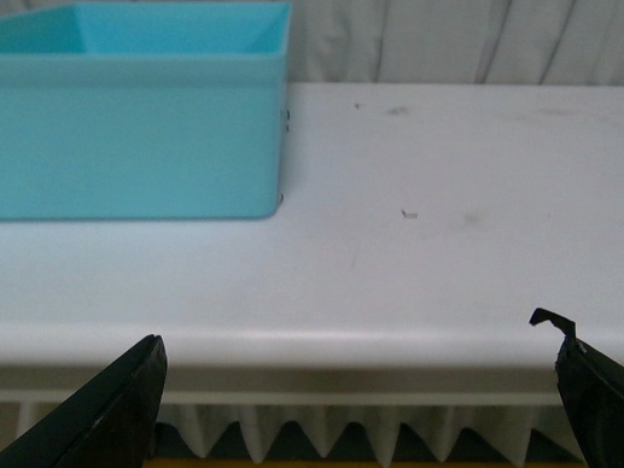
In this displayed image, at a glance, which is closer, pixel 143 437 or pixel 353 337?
pixel 143 437

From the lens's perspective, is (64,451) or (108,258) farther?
(108,258)

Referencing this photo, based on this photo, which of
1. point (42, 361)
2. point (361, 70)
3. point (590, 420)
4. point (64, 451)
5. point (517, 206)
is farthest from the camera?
point (361, 70)

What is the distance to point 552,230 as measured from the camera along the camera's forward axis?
362mm

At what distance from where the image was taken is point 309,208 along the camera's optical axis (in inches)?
14.87

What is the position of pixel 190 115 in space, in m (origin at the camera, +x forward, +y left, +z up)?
(0.309, 0.078, 0.076)

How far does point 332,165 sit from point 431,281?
178 mm

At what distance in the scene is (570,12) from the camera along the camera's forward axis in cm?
59.1

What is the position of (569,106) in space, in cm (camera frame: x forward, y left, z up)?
(61.2, -32.7, 16.2)

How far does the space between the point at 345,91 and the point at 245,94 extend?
1.207ft

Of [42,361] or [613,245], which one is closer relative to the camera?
[42,361]

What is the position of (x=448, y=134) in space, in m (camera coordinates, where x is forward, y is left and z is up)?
(0.529, -0.149, 0.109)

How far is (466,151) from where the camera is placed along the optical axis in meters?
0.487

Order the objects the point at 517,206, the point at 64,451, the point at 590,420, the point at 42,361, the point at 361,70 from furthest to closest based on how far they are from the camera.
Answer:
the point at 361,70 → the point at 517,206 → the point at 42,361 → the point at 590,420 → the point at 64,451

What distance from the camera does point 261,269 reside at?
0.309 m

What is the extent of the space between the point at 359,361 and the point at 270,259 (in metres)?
0.093

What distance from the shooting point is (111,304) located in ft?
0.916

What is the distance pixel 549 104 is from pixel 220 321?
1.783 ft

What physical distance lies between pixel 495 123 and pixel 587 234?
23.7 cm

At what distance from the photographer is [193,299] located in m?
0.284

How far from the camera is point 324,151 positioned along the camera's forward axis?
1.567ft

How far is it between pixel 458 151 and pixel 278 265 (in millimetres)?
263

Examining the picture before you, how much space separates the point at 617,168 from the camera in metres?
0.471
